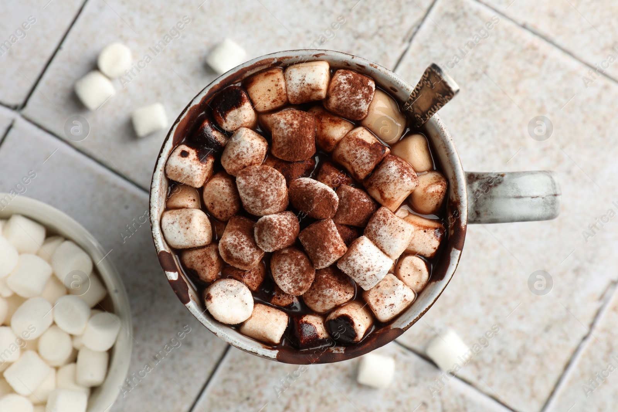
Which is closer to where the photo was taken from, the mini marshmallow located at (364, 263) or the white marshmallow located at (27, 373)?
The mini marshmallow.
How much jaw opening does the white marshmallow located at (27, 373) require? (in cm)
1.2 cm.
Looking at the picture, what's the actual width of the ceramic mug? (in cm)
8.5 cm.
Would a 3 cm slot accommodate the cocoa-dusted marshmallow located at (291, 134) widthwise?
Yes.
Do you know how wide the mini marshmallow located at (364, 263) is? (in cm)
1.3 cm.
